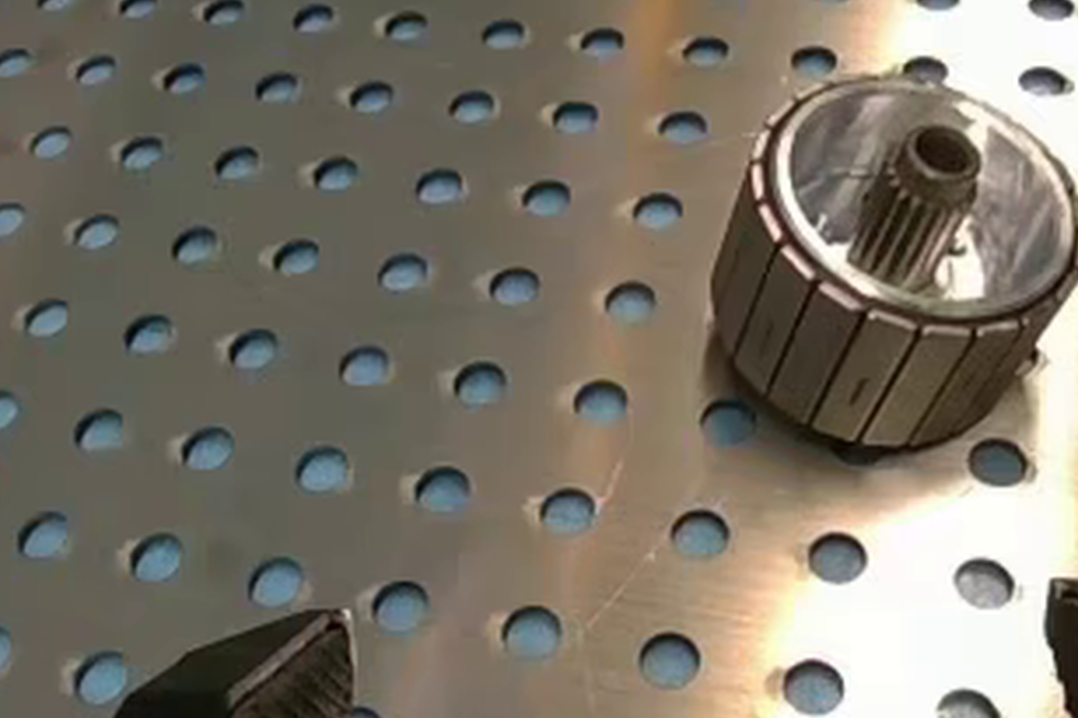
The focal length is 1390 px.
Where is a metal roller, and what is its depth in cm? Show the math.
Pixel: (901, 257)
Edge pixels: (791, 414), (983, 105)
Size in pixels = √((983 − 791)² + (414 − 105)²) = 364 px
Physical size ≈ 4.0 cm
Depth = focal length × physical size ÷ size in pixels = 1390 × 4.0 ÷ 364 = 15.3 cm
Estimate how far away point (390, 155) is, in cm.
19.0
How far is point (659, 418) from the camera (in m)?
0.162
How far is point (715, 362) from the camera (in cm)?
16.5
